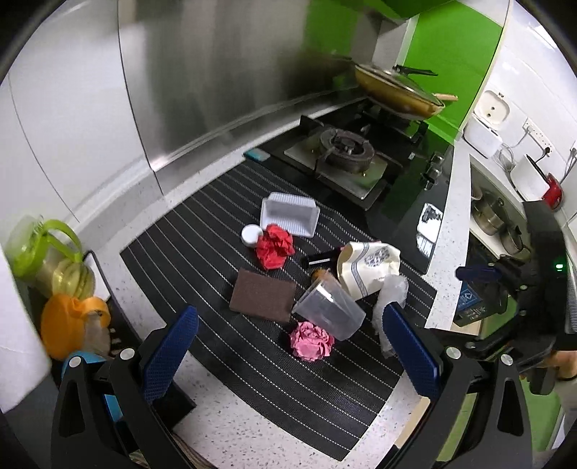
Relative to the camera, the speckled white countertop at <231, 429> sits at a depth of 18 cm.
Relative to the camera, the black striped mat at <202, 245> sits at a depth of 31 cm.
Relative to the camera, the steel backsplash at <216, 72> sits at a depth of 28 cm.
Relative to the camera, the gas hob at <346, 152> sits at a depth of 42 cm.
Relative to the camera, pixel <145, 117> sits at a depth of 24 cm.
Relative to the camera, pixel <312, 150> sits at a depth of 45 cm.
